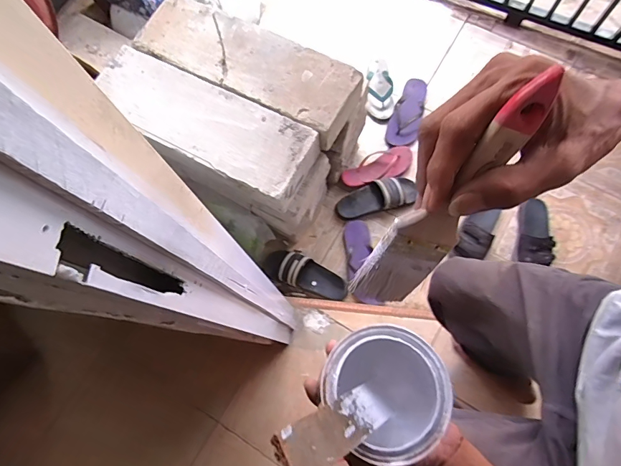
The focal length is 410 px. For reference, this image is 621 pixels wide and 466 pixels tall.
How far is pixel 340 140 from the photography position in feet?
3.655

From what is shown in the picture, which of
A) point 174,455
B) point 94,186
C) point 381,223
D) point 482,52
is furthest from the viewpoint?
point 482,52

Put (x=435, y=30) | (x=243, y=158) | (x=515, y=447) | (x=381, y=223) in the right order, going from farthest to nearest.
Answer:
(x=435, y=30) > (x=381, y=223) > (x=243, y=158) > (x=515, y=447)

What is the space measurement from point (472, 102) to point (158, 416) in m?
1.209

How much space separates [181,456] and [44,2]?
59.44 inches

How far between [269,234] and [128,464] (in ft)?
2.442

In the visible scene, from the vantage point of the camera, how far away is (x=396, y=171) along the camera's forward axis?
1364 millimetres

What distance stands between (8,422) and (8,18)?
1356 millimetres

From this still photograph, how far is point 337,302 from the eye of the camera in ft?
3.982

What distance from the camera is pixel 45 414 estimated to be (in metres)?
1.147

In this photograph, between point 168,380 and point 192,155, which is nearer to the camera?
point 192,155

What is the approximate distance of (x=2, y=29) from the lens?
0.158 metres

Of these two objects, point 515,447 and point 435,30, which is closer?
point 515,447

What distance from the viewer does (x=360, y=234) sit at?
1.316 meters

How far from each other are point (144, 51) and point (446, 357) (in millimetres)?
1167

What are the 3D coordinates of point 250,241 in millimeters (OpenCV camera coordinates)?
(-175, 24, 1199)

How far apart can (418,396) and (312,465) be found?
0.162m

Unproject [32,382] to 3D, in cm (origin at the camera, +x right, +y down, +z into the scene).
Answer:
(-77.7, 41.8, 114.7)

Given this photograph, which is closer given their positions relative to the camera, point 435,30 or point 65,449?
point 65,449

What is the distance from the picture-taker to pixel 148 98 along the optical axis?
1.045m

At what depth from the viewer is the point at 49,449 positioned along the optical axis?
3.742ft

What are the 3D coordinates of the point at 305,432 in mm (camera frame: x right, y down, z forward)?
(-3, 129, 265)

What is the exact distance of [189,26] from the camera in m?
1.115
